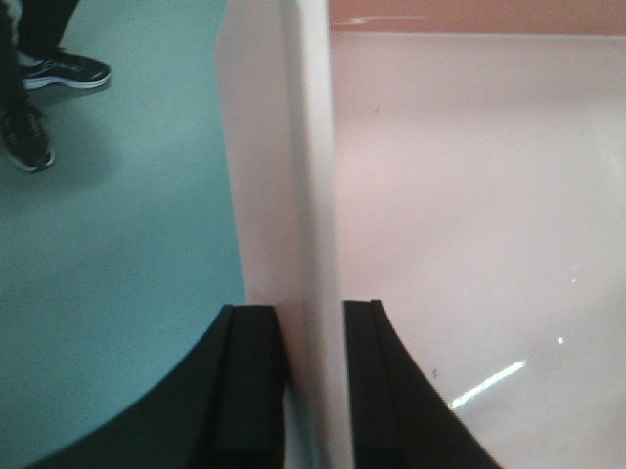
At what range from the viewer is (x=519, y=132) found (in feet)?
0.771

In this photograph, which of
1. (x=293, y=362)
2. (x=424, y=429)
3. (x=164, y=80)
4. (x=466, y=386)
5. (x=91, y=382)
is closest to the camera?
(x=424, y=429)

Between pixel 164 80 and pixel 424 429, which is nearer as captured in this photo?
pixel 424 429

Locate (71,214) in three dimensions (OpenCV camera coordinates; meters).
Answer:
(-0.586, 0.004, 1.239)

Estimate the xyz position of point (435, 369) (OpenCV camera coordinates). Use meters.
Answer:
(0.061, 0.071, 0.220)

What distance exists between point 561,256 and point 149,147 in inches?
49.51

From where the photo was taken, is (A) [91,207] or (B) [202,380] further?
(A) [91,207]

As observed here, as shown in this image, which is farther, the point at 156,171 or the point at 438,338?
the point at 156,171

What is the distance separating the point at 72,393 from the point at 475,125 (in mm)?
1164

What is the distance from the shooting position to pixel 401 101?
0.225 metres

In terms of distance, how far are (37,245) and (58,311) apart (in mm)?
174

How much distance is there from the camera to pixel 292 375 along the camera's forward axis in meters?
0.103

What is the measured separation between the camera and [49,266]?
1185mm

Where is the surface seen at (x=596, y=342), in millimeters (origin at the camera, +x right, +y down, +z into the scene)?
(146, 65, 242)

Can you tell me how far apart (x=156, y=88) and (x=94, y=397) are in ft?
2.785

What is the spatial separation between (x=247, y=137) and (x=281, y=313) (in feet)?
0.202

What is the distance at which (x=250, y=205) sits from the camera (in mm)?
161

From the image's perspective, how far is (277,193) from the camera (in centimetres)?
12.2

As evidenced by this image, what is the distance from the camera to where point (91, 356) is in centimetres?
114.3

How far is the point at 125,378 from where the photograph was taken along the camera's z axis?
3.744 ft

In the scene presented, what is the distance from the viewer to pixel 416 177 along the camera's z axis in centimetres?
22.8

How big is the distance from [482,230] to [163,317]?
1085mm

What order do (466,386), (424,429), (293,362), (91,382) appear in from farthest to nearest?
(91,382), (466,386), (293,362), (424,429)
